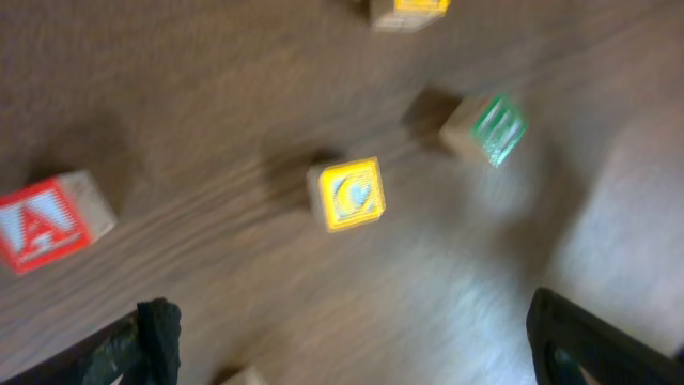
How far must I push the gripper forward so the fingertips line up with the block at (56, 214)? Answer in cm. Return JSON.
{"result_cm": 5.0}
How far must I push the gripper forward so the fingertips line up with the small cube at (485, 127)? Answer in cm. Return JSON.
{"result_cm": 12.1}
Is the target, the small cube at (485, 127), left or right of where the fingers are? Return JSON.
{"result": "right"}
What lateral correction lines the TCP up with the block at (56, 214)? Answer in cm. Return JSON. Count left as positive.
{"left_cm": 11.5}
